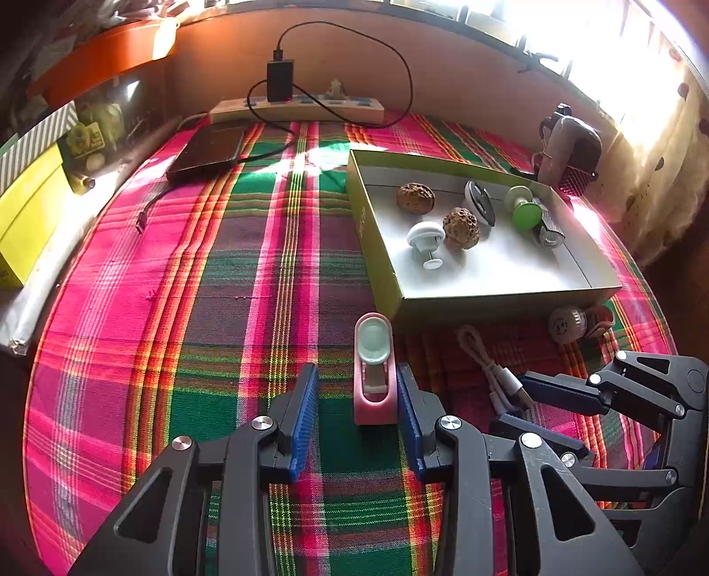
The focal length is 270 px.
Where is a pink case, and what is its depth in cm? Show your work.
Position in the image: (370, 413)
Endpoints: (354, 369), (395, 368)
Size in pixels = √((395 - 354)² + (369 - 368)²) = 41 px
Real size ≈ 1.7 cm
Depth = focal length · real size / size in pixels = 270 · 1.7 / 41 = 11.2 cm
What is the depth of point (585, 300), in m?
0.157
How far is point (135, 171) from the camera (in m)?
0.222
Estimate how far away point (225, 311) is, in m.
0.141
